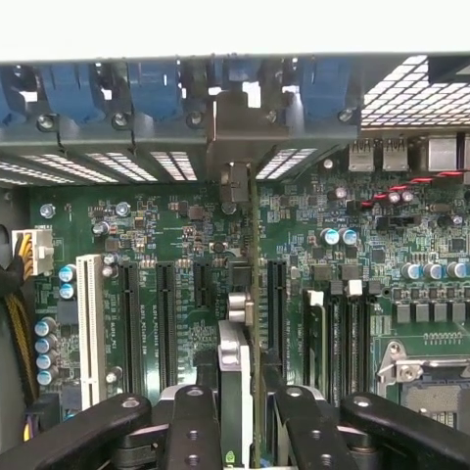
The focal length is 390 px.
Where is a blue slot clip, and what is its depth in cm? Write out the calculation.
Pixel: (143, 88)
Edges: (130, 92), (179, 89)
Apparent size = sqrt((179 - 130)^2 + (92 - 89)^2) = 49 px
True size ≈ 1.2 cm
Distance from the camera = focal length * true size / apparent size = 390 * 1.2 / 49 = 9.6 cm
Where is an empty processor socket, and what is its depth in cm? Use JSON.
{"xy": [442, 367], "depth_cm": 21.6}
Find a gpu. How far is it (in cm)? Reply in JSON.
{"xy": [238, 381], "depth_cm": 12.1}
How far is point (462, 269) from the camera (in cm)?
20.8
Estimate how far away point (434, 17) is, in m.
0.064
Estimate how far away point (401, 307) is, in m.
0.211
